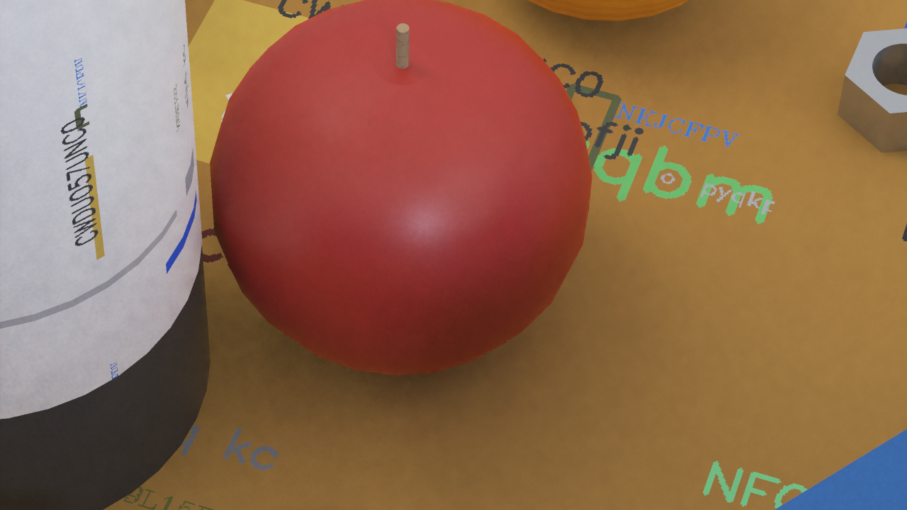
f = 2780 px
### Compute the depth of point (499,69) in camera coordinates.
55.5 cm or so.

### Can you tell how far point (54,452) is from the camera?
Depth: 54.6 cm.

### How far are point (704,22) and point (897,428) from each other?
12.4 cm

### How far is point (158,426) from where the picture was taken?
It's about 56.5 cm away.

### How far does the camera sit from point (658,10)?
Close to 64.2 cm.

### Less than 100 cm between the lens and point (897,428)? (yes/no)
Yes

